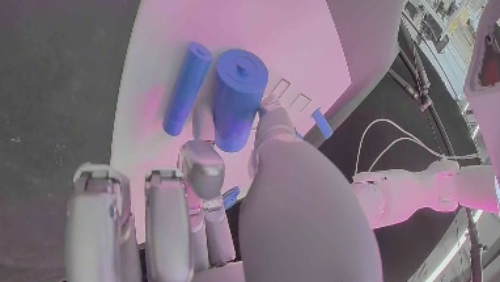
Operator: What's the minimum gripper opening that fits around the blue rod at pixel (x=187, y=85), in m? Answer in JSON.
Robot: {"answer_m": 0.014}
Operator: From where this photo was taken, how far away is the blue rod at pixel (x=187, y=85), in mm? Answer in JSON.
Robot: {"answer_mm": 94}
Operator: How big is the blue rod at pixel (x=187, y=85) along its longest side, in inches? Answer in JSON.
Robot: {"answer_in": 2.0}
